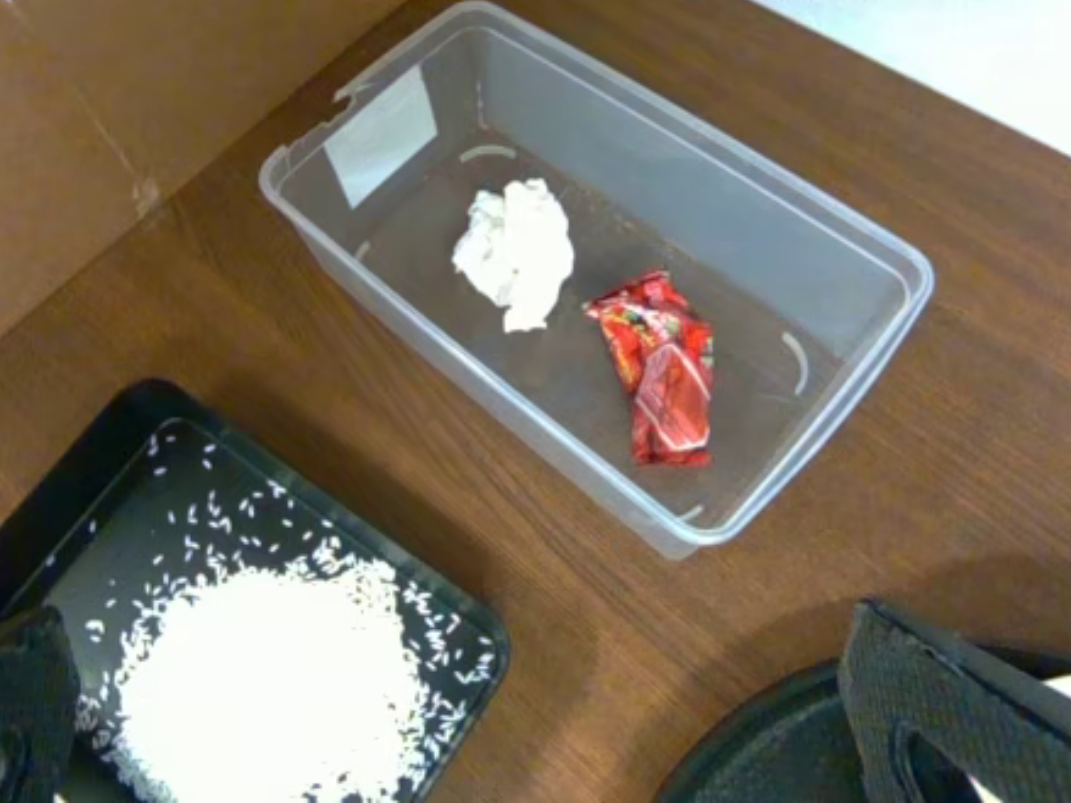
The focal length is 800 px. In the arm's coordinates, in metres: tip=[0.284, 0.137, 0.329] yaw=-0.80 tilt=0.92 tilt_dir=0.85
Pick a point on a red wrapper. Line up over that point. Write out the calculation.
Red wrapper: at (655, 330)
Where the gripper would land: (534, 733)
Offset right in the picture ≈ 0.073 m
Offset up in the picture ≈ 0.203 m
Picture right, in the arm's axes = (cos(yaw), sin(yaw)) = (cos(-0.80), sin(-0.80)) = (0.697, -0.717)
Picture up, in the arm's axes = (-sin(yaw), cos(yaw)) = (0.717, 0.697)
Move = offset right · picture right + offset up · picture up = 0.073 · (0.697, -0.717) + 0.203 · (0.717, 0.697) = (0.196, 0.089) m
Goal = tip + move = (0.284, 0.137) + (0.196, 0.089) = (0.480, 0.226) m
Distance to move = √(0.196² + 0.089²) = 0.215 m
Already lined up (within 0.02 m)? 0.215 ≥ 0.02, so no
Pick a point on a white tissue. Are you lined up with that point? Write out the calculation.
White tissue: at (515, 245)
Where the gripper would land: (534, 733)
Offset right in the picture ≈ -0.003 m
Offset up in the picture ≈ 0.270 m
Picture right, in the arm's axes = (cos(yaw), sin(yaw)) = (cos(-0.80), sin(-0.80)) = (0.697, -0.717)
Picture up, in the arm's axes = (-sin(yaw), cos(yaw)) = (0.717, 0.697)
Move = offset right · picture right + offset up · picture up = -0.003 · (0.697, -0.717) + 0.270 · (0.717, 0.697) = (0.191, 0.190) m
Goal = tip + move = (0.284, 0.137) + (0.191, 0.190) = (0.475, 0.327) m
Distance to move = √(0.191² + 0.190²) = 0.269 m
Lined up (within 0.02 m)? 0.269 ≥ 0.02, so no
